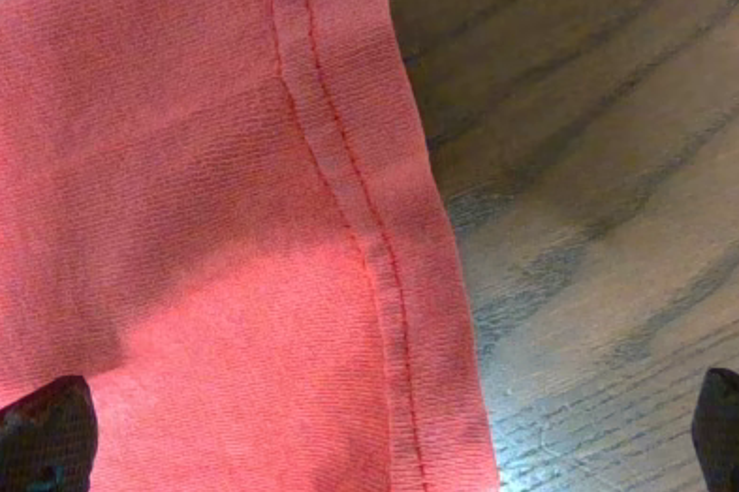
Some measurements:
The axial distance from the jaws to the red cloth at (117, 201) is 3 centimetres.
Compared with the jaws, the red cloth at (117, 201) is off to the left.
